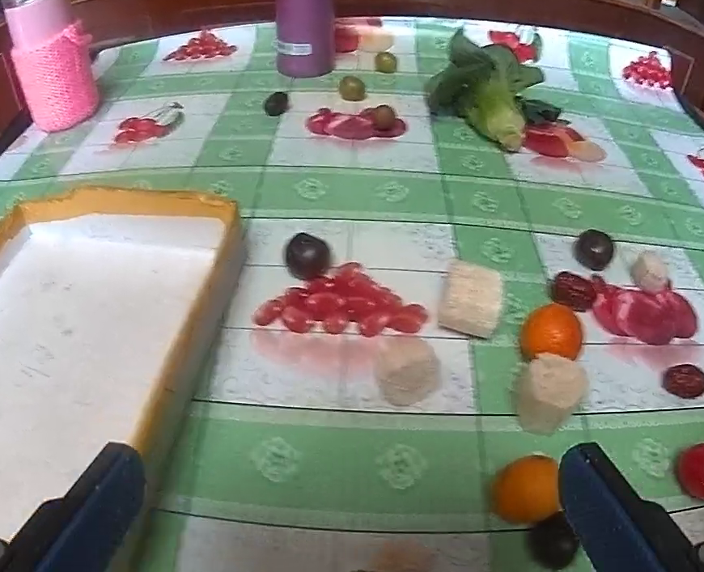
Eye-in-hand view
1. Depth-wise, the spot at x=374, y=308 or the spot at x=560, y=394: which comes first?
The spot at x=560, y=394
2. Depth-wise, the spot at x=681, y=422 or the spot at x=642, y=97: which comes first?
The spot at x=681, y=422
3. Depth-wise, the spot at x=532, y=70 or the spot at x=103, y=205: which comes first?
The spot at x=103, y=205
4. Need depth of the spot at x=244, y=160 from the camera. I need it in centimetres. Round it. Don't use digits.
Thirty-eight centimetres
